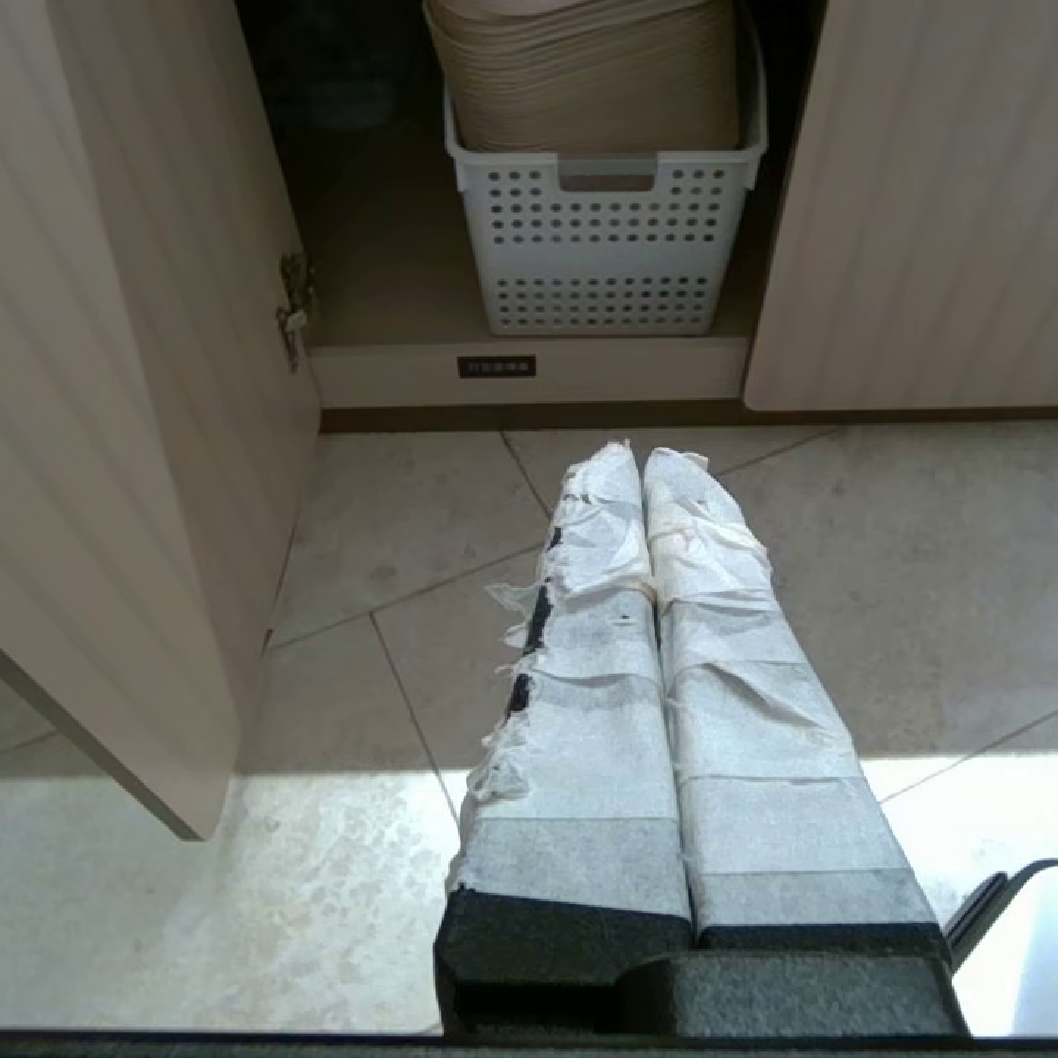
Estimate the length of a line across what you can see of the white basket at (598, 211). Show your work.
Physical span: about 23.9 cm
Endpoints: (469, 232), (749, 188)
Apparent span = sqrt((749 - 469)^2 + (232 - 188)^2) = 283 px
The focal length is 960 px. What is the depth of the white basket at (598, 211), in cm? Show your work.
Distance from the camera = focal length * physical span / apparent span = 960 * 23.9 / 283 = 81.1 cm
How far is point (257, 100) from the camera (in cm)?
73.8
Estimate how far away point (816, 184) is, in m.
0.70
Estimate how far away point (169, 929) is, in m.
0.70
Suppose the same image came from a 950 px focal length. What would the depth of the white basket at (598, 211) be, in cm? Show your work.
Distance from the camera = focal length * physical span / apparent span = 950 * 23.9 / 283 = 80.2 cm
